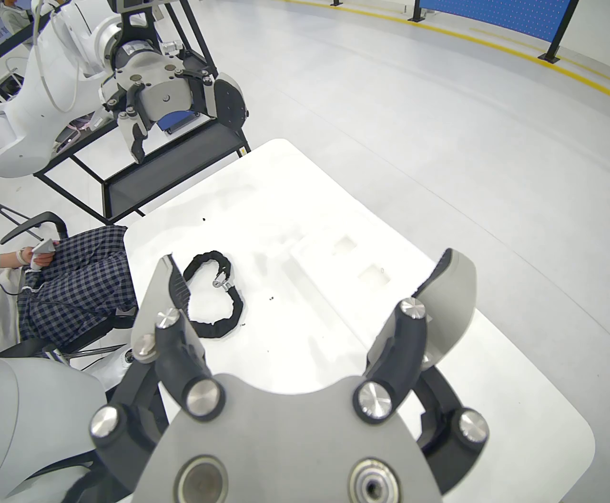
1. What's the depth to pixel <303, 71>, in metres? Round it. Tell me briefly.
Maybe 2.2 m.
2. What's the depth to the black metal rack at <167, 157>, in metres? Round it. Tell me briefly.
Maybe 1.2 m.
3. What's the depth to pixel <344, 33>, in metres? Round it. Tell me briefly.
Maybe 2.5 m.
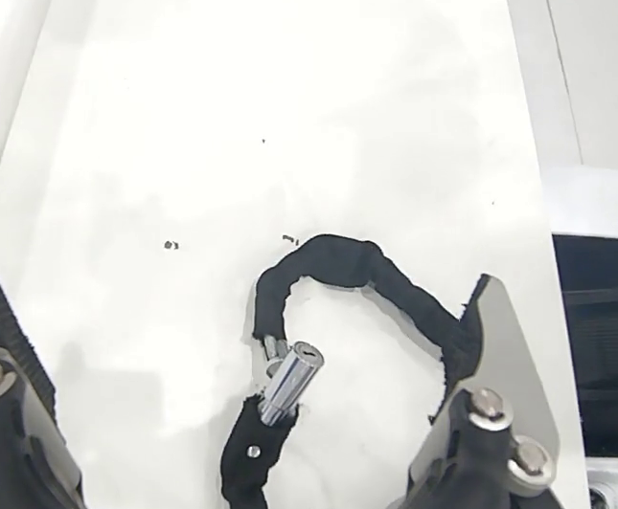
4. What's the depth to pixel <379, 26>, in metres? Round it. Tell me briefly.
Maybe 0.4 m.
5. What's the depth to the silver lock cylinder at <291, 379>, in metres? Round it. Tell me briefly.
Maybe 0.2 m.
6. What's the depth to pixel <585, 136>, in metres? Round it. Tell me briefly.
Maybe 1.4 m.
